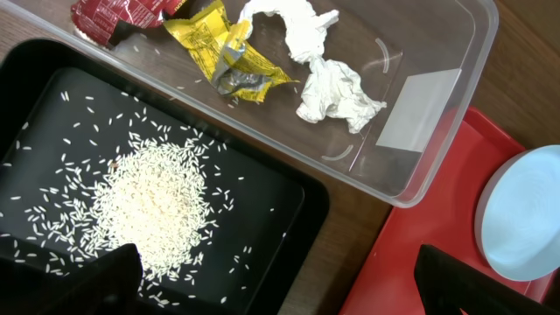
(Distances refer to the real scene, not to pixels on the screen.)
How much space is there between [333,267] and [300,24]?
25.5 cm

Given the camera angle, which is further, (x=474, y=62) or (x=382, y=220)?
(x=382, y=220)

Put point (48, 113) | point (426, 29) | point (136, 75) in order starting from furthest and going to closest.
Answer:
point (426, 29)
point (48, 113)
point (136, 75)

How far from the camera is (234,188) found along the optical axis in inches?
10.88

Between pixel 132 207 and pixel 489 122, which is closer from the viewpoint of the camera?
pixel 132 207

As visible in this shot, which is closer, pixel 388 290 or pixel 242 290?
pixel 242 290

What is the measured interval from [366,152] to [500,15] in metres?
0.26

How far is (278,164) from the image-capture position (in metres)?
0.28

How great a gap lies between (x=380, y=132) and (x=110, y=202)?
268 mm

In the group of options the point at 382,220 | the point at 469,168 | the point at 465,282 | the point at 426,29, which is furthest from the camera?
the point at 469,168

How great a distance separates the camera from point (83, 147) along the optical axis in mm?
237

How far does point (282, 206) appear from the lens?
292mm

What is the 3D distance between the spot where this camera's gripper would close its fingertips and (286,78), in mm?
187

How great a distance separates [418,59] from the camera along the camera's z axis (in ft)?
0.96

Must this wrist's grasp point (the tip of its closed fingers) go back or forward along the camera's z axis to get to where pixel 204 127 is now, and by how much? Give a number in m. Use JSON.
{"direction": "forward", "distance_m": 0.163}

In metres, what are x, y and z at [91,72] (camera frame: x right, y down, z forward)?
(-0.155, -0.071, 0.230)

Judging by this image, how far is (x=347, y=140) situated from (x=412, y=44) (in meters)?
0.12

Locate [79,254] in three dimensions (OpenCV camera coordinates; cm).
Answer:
(-17.4, 8.3, 24.3)

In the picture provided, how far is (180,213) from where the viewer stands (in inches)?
10.36

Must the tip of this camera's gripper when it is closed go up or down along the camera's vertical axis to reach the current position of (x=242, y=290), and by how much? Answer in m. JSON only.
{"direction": "down", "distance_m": 0.101}

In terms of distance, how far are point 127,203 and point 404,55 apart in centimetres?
31.9

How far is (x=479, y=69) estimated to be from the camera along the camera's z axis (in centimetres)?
23.4

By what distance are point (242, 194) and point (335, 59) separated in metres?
0.17

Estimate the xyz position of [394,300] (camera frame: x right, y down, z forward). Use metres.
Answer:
(0.138, 0.174, 0.344)

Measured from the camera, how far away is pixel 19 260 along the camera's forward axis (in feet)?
0.76

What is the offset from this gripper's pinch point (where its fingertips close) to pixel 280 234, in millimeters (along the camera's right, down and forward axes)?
(0, 45, 199)

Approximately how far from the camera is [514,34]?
0.37 metres
